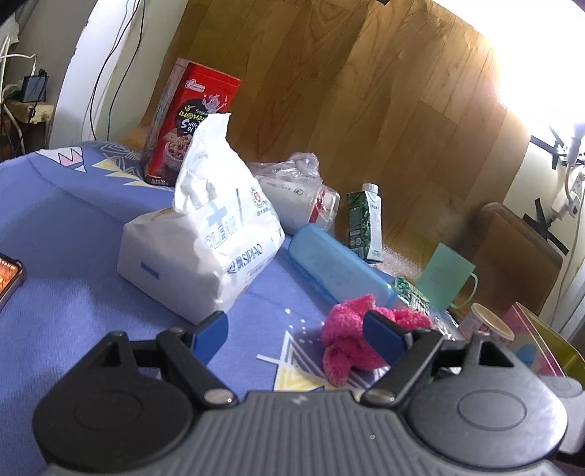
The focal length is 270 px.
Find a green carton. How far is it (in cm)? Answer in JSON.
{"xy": [366, 227], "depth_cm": 42.3}
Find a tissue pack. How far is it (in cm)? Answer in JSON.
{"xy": [205, 253], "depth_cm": 15.6}
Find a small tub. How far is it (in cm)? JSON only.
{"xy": [492, 324], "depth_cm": 28.5}
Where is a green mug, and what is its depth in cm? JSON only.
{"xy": [446, 282], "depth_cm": 40.9}
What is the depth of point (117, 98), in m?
0.436
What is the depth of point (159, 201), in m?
0.300
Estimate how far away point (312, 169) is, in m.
0.433
